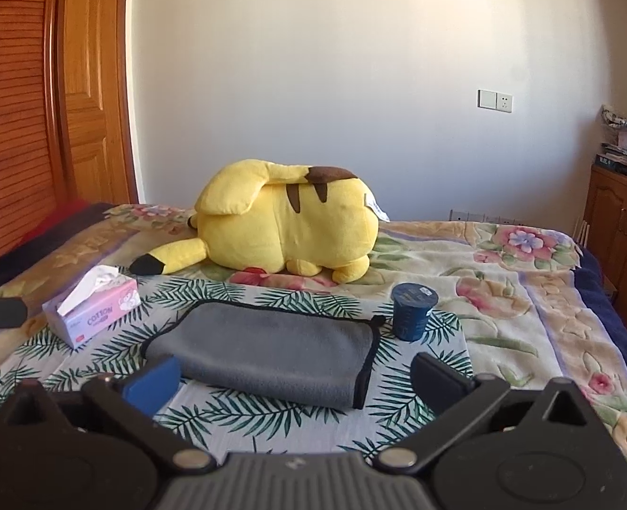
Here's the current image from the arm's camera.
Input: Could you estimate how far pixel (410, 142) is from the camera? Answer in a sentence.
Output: Pixel (410, 142) sits about 5.0 ft away.
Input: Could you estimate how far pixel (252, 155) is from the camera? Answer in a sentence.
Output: Pixel (252, 155) sits about 5.6 ft away.
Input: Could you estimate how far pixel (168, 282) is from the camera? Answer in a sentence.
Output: Pixel (168, 282) sits about 2.1 ft away.
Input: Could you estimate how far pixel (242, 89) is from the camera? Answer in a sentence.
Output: Pixel (242, 89) sits about 5.2 ft away.
